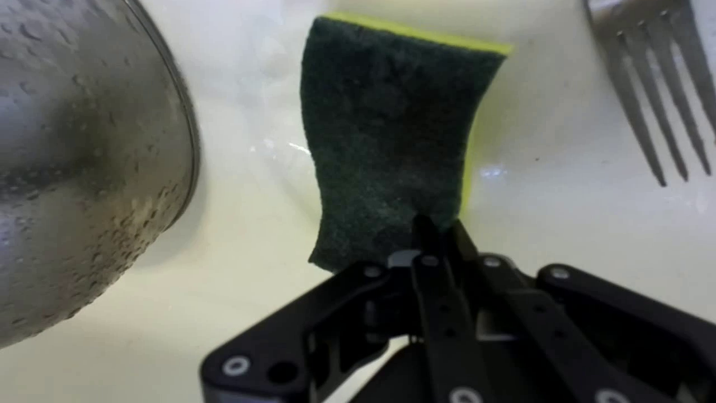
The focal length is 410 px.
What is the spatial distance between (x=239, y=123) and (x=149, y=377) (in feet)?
0.936

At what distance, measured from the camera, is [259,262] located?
248 mm

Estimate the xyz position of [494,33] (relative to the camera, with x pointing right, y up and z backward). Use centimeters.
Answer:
(4.8, 6.1, -14.8)

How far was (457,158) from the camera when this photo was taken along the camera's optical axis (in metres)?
0.149

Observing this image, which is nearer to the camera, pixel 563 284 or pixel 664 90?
pixel 563 284

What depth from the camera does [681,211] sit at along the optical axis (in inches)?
6.58

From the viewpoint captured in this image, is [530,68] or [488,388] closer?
[488,388]

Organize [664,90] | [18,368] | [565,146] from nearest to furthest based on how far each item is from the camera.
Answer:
[664,90] < [565,146] < [18,368]

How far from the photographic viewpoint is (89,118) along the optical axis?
0.150m

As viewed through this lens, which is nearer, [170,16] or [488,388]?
[488,388]

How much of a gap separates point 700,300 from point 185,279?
0.941ft

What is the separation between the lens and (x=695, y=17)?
0.429ft

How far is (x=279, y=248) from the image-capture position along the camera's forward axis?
0.237 metres

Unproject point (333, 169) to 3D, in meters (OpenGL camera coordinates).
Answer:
(-0.011, 0.013, -0.165)

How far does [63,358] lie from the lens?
39.7 centimetres

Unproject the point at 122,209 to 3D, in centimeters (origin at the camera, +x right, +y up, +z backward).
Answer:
(-9.8, -0.3, -16.9)

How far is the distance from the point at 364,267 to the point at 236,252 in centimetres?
14.9

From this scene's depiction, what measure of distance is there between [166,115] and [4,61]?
63 mm

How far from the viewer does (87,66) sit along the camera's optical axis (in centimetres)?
15.0

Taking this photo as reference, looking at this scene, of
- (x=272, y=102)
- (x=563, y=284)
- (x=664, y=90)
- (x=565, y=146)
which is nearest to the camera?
(x=563, y=284)

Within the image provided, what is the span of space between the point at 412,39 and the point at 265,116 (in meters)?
0.084

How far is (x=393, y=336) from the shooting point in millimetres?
126

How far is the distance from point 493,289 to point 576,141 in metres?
0.086
